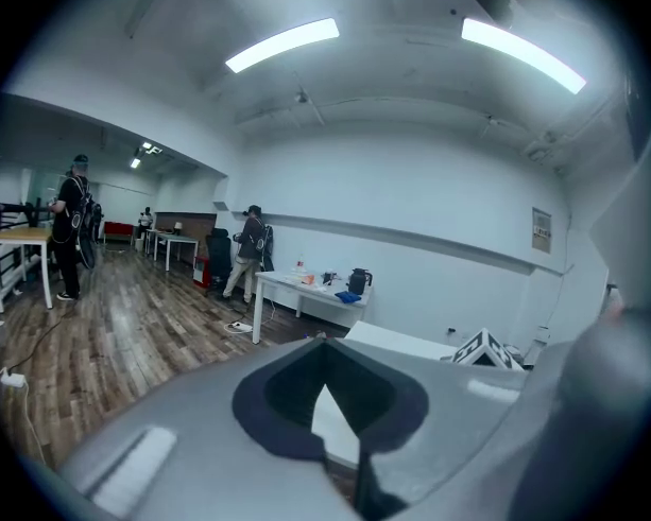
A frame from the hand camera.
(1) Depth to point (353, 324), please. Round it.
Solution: About 2.1 m.
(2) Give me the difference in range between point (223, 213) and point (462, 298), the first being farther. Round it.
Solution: Depth difference is 1.0 m.
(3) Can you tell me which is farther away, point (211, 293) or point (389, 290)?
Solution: point (211, 293)
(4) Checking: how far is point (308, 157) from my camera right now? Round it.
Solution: Estimated at 2.1 m.
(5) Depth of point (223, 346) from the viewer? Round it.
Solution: That's 1.3 m.
